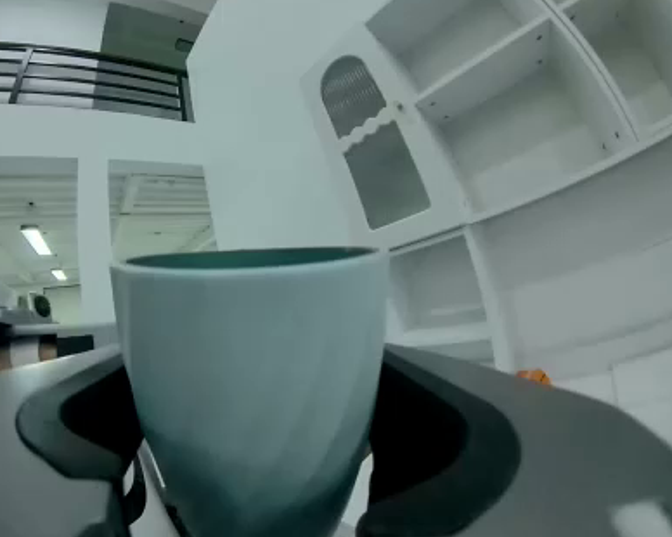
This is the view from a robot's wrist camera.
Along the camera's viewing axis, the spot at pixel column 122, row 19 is 2.006 metres out.
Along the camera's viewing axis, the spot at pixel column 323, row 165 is 1.091 metres out.
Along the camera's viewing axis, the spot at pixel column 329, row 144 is 0.742 metres out.
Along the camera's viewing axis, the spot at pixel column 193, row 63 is 1.734 metres out.
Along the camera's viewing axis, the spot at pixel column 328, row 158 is 0.759 metres out.
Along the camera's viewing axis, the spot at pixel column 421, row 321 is 0.889 metres out.
